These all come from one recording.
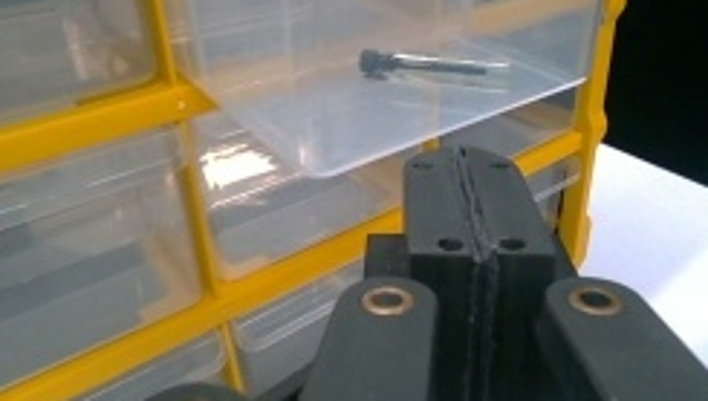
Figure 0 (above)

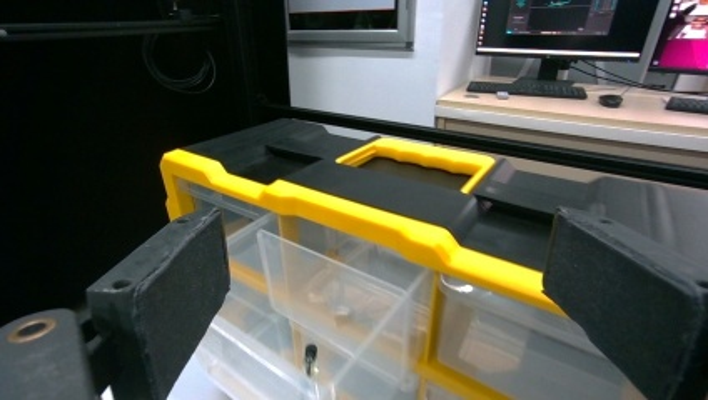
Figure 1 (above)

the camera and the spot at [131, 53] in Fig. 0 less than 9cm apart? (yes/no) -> No
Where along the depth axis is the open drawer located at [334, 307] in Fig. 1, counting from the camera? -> Close to 23.2cm.
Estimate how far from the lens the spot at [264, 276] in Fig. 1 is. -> Depth: 26.1cm.
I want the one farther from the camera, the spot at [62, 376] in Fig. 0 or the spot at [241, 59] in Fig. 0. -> The spot at [62, 376] in Fig. 0 lies farther out.
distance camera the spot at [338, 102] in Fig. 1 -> I'd say 155.0cm.
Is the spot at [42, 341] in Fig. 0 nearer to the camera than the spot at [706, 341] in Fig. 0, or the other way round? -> The spot at [42, 341] in Fig. 0 is closer to the camera.
